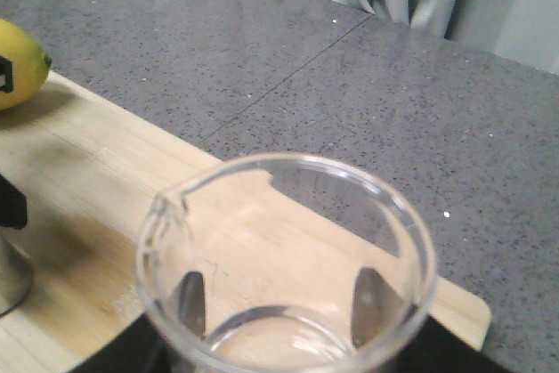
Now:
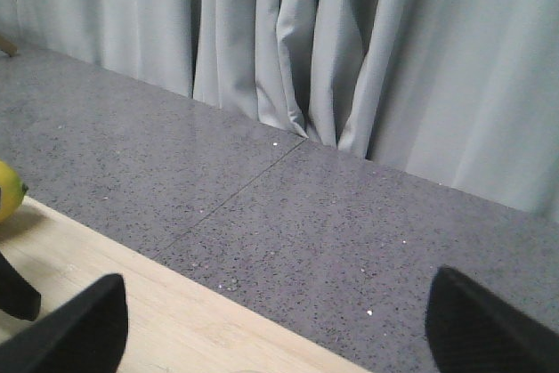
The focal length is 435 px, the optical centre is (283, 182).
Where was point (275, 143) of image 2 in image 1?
[335, 20]
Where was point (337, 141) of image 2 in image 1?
[411, 17]
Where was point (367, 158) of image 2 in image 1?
[446, 37]
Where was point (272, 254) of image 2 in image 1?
[331, 145]
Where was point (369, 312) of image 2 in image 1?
[446, 214]
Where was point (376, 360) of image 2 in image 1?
[454, 268]
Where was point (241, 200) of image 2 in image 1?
[295, 85]
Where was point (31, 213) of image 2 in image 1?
[61, 91]
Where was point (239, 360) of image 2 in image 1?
[293, 259]
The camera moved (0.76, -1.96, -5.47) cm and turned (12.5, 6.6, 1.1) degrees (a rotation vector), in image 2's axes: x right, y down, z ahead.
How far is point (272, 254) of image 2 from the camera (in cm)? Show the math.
Match in image 1: (331, 145)
Lens distortion: small
With the camera's turn undone = (331, 145) rotated by (-12.5, -6.6, -1.1) degrees = (281, 240)
Shift in y = 240 - 254 = -14 px
Pixels from centre = 240 - 182 = 58 px
Depth = (focal length * move down - pixels from centre * move ahead) / shift = (435 * (-1.96) - 58 * (-5.47)) / (-14) = (-852.6 - (-317.26)) / (-14) = -535.34 / (-14) = 38.2 cm
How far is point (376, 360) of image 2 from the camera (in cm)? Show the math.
Match in image 1: (454, 268)
Lens distortion: small
With the camera's turn undone = (454, 268) rotated by (-12.5, -6.6, -1.1) degrees = (410, 364)
Shift in x = 410 - 376 = 34 px
Pixels from centre = 410 - 283 = 127 px
Depth = (focal length * move right - pixels from centre * move ahead) / shift = (435 * 0.76 - 127 * (-5.47)) / 34 = (330.6 - (-694.69)) / 34 = 1025.29 / 34 = 30.2 cm
